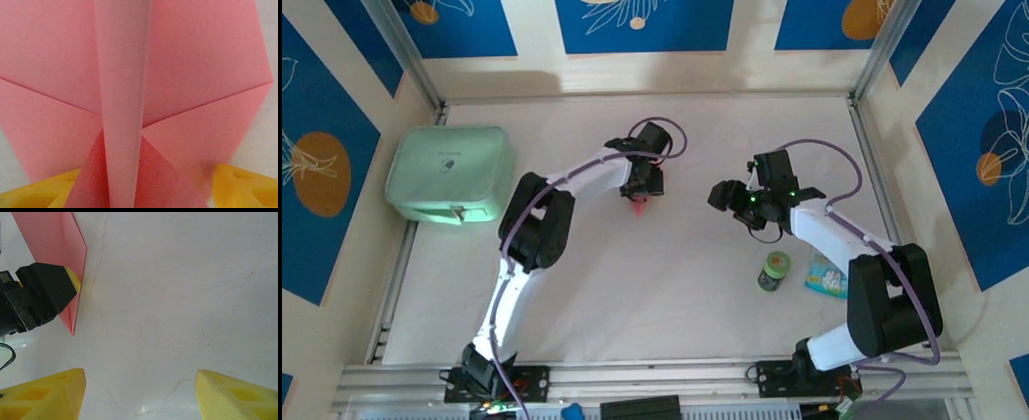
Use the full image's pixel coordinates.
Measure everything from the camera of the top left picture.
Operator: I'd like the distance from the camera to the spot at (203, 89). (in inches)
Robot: 4 in
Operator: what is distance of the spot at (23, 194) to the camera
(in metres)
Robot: 0.07 m
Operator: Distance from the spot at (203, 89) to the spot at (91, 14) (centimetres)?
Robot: 5 cm
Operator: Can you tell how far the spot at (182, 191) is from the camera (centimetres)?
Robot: 9 cm
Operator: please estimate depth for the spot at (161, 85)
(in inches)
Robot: 3 in
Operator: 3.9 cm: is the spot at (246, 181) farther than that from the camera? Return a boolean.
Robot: true
